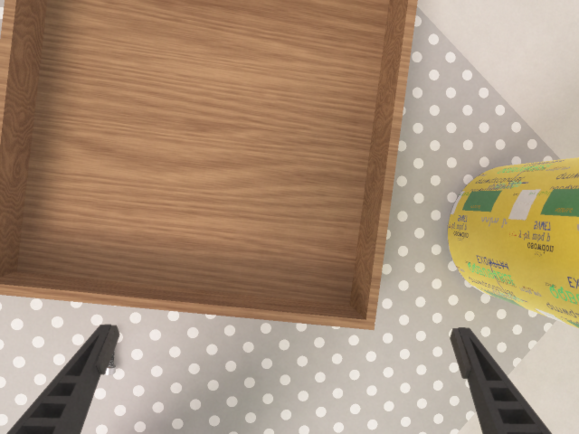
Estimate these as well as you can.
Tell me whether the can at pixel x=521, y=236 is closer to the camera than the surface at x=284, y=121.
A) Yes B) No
A
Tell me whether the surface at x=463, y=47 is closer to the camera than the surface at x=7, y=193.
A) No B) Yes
A
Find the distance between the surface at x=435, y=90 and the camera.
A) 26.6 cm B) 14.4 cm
A
